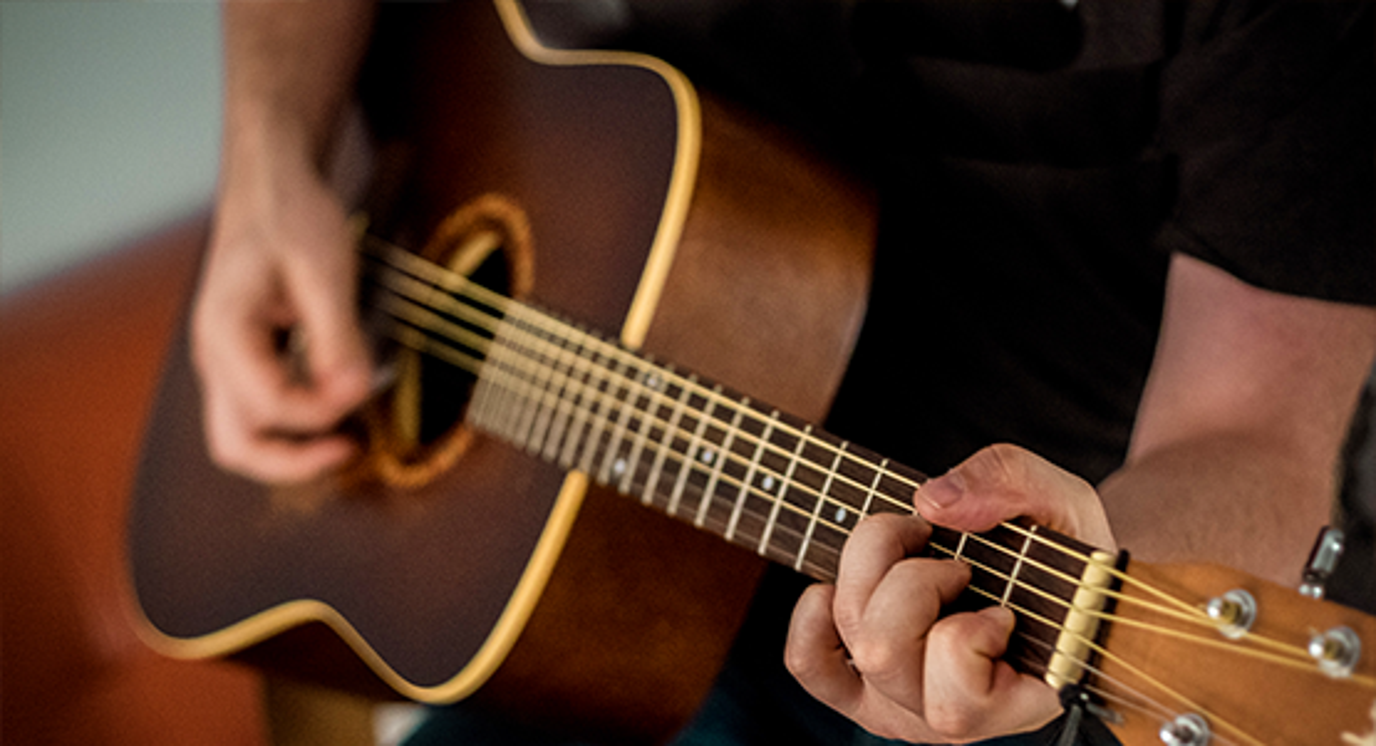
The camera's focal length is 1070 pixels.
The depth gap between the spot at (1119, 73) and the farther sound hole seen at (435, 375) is 0.151 m.
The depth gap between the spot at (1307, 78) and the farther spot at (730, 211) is 0.113 m.
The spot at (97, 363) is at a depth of 0.650 m.
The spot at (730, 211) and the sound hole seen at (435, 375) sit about 0.162 m from each other.
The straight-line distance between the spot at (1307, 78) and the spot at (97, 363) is 0.644 m.
